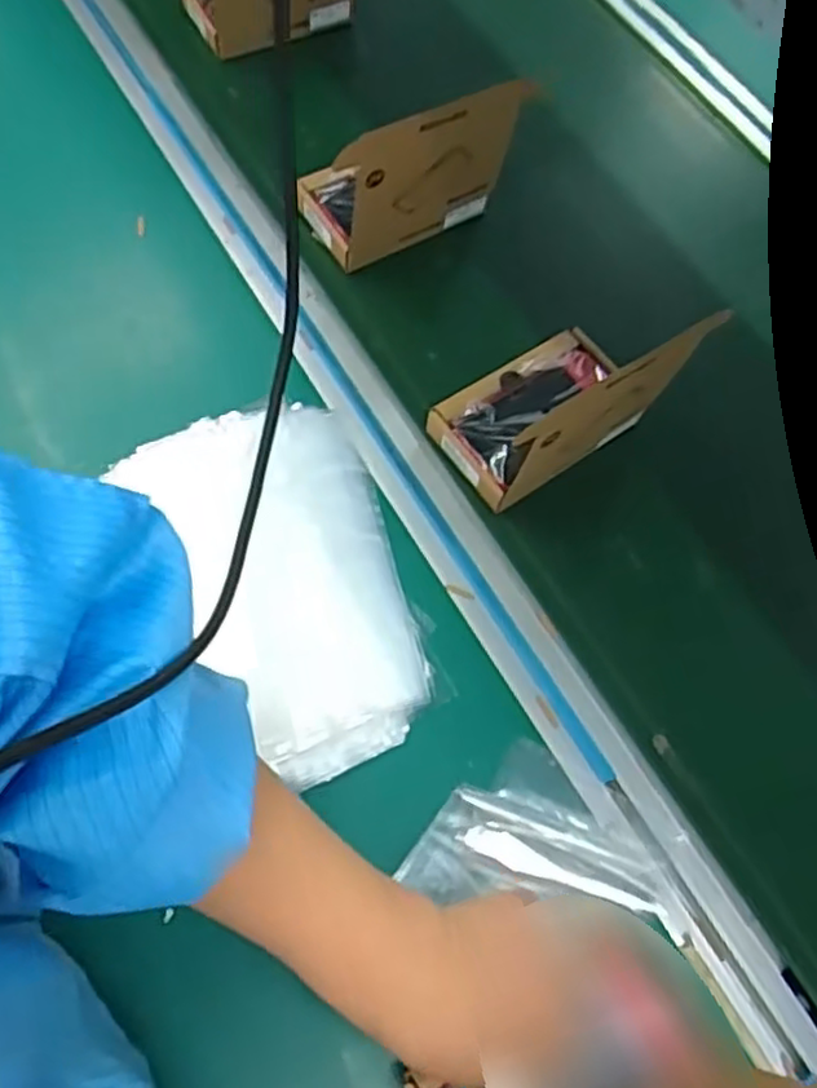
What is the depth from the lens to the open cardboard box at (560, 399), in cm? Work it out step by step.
Edge pixels: (469, 483), (730, 311)
True size across the line of sight ≈ 19.6 cm
Apparent size = √((730 − 469)² + (483 − 311)²) = 313 px
Focal length ≈ 850 px
Depth = focal length × true size ÷ apparent size = 850 × 19.6 ÷ 313 = 53.2 cm
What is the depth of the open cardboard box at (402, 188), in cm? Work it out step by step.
Edge pixels: (297, 202), (533, 94)
True size across the line of sight ≈ 18.2 cm
Apparent size = √((533 − 297)² + (202 − 94)²) = 260 px
Depth = focal length × true size ÷ apparent size = 850 × 18.2 ÷ 260 = 59.5 cm
